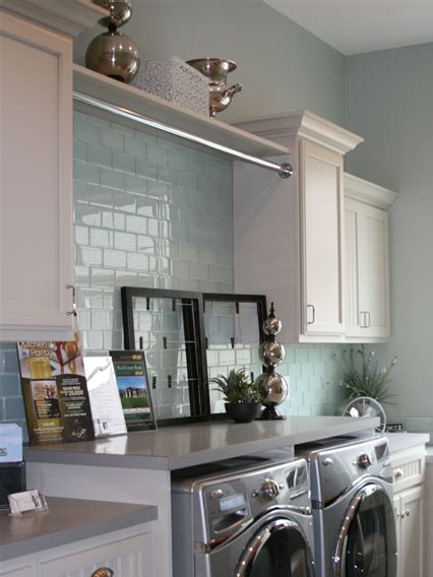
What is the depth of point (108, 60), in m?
2.936
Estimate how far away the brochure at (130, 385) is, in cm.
316.0
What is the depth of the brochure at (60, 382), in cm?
273.4
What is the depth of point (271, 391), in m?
3.658
